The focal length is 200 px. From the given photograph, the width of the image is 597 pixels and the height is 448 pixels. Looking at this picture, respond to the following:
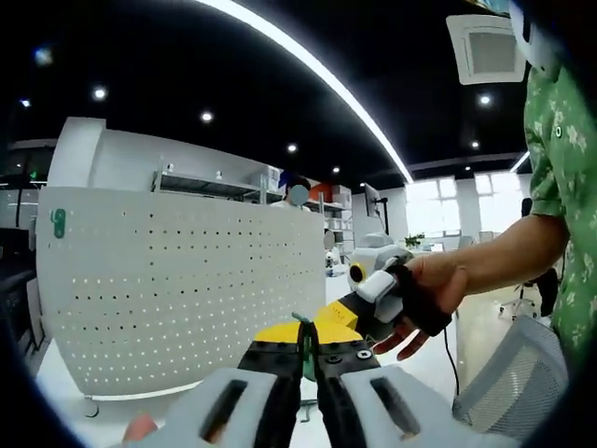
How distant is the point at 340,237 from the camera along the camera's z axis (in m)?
4.659

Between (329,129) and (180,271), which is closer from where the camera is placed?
(180,271)

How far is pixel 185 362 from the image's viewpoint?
25.2cm

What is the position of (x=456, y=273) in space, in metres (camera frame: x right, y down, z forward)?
(0.158, 0.046, 0.155)

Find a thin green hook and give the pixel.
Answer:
[308, 368]

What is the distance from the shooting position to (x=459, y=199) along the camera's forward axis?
4273 millimetres

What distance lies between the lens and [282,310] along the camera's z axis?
0.452 m

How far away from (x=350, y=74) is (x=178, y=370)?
112.31 inches

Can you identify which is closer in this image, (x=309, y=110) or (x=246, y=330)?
(x=246, y=330)

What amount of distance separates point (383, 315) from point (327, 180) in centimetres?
543.5

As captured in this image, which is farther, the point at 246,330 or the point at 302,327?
the point at 246,330

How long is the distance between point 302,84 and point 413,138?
8.624 feet

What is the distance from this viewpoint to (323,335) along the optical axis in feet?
0.279

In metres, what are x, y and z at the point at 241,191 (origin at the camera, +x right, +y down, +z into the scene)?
(-0.948, -0.556, 2.857)

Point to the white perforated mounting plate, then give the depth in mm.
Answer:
[177,298], 271 mm

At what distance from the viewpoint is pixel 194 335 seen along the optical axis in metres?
0.281

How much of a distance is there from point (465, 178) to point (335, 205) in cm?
410.6

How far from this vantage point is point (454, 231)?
432.6cm

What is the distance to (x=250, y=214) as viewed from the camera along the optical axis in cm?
40.7
